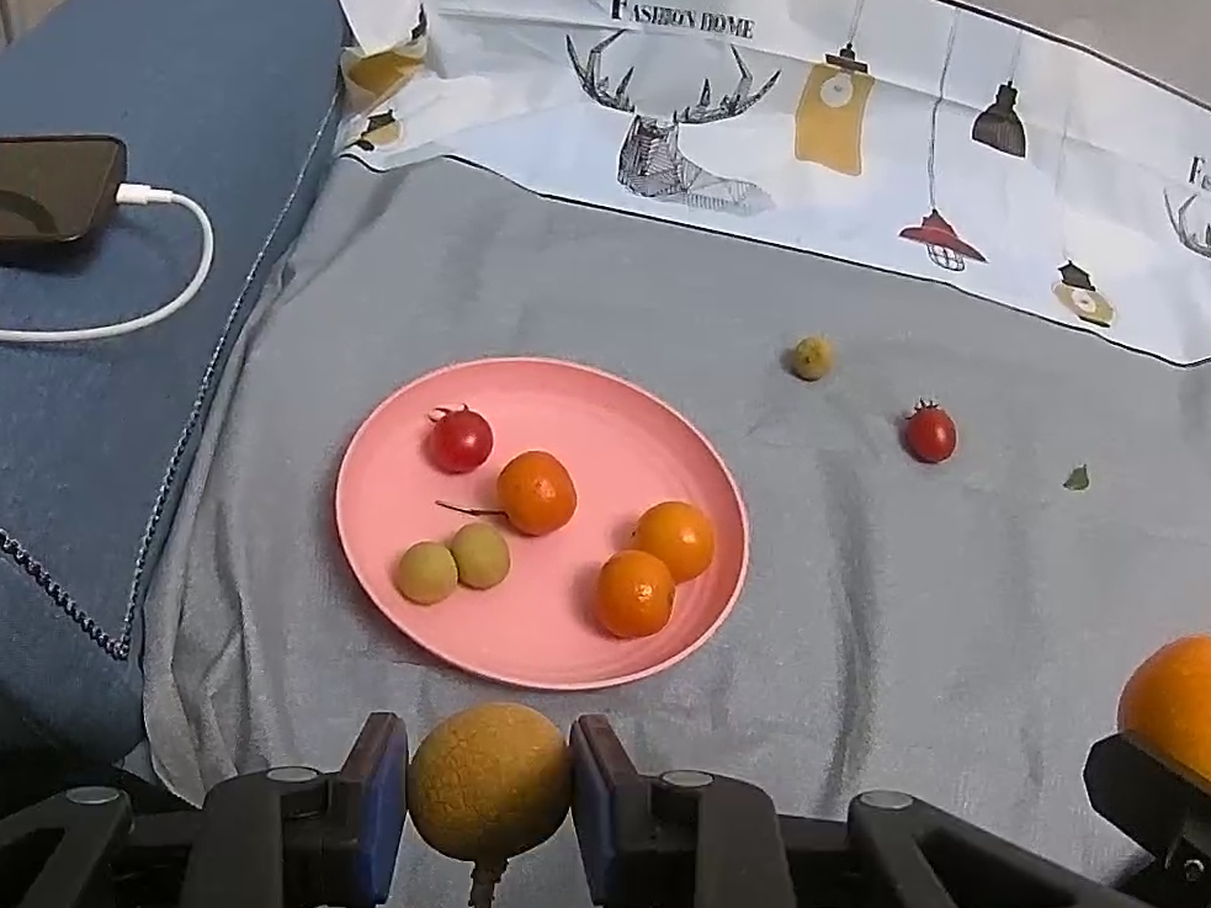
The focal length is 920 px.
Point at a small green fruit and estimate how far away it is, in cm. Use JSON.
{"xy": [479, 550], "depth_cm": 41.9}
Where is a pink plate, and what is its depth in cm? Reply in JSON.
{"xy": [630, 455], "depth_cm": 48.5}
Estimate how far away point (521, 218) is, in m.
0.62
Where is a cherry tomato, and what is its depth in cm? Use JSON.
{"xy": [458, 444], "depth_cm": 45.9}
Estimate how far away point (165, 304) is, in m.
0.36
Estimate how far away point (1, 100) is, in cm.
39.1
